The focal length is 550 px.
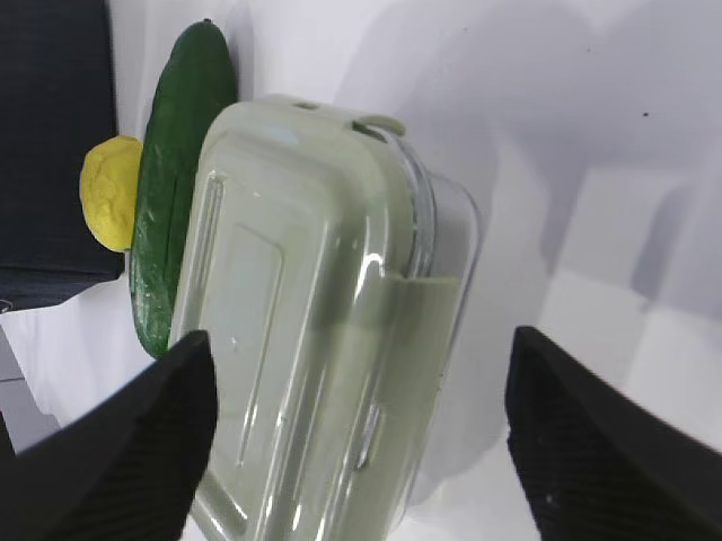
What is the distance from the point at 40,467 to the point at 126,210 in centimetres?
26.9

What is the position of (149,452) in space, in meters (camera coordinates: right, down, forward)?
(-0.034, 0.032, 0.087)

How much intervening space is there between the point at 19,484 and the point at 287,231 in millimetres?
93

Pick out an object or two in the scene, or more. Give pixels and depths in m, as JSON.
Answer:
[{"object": "box", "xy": [327, 316], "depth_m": 0.141}, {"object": "lemon", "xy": [111, 192], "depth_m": 0.318}]

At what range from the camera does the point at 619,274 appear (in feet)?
0.479

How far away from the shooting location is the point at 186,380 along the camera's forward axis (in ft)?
0.335

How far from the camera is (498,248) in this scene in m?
0.173

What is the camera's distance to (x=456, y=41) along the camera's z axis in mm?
186

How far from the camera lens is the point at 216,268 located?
0.183 m

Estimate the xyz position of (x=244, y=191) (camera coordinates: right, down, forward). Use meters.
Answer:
(-0.036, -0.018, 0.169)

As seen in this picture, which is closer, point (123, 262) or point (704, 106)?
point (704, 106)

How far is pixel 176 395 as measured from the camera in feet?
0.321

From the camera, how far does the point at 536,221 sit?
16.4cm

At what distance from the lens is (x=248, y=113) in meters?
0.177

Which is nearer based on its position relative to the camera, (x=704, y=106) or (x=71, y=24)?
(x=704, y=106)

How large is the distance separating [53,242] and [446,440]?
0.987 feet

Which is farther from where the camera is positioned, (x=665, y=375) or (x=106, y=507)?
(x=665, y=375)

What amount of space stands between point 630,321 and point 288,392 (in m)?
0.092
